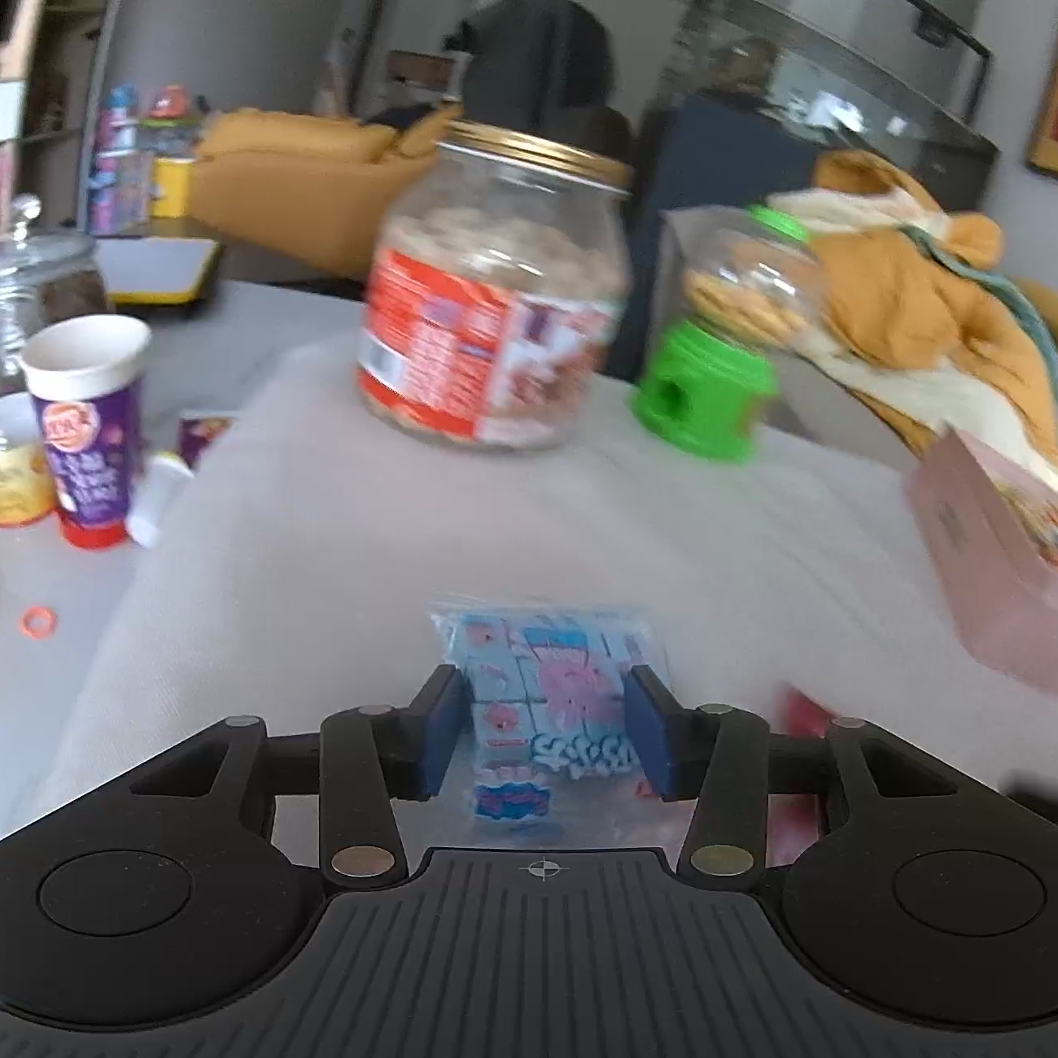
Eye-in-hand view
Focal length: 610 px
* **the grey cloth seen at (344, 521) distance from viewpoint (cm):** 21.2
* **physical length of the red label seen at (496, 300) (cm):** 10.0
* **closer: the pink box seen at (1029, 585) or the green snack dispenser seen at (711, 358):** pink box
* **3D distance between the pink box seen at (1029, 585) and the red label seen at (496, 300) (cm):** 29.2
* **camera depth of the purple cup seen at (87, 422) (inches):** 9.9
